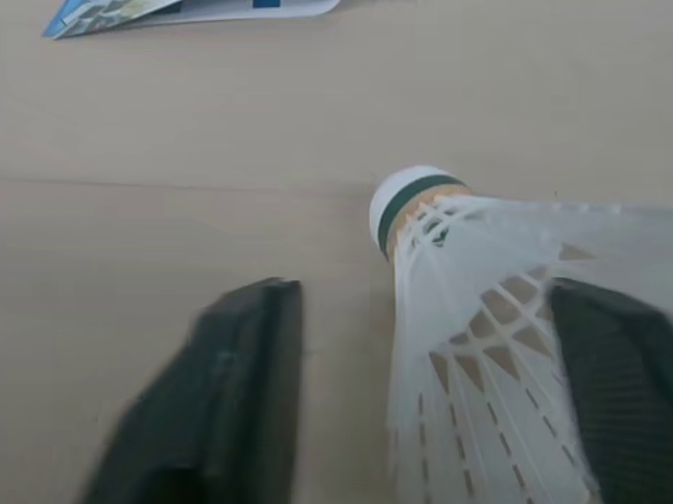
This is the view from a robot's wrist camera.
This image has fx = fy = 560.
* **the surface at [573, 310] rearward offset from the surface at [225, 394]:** 2.6 cm
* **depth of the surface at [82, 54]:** 23.2 cm
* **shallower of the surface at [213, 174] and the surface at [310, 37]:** the surface at [213, 174]
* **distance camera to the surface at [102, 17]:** 24.6 cm
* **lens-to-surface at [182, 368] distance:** 6.9 cm
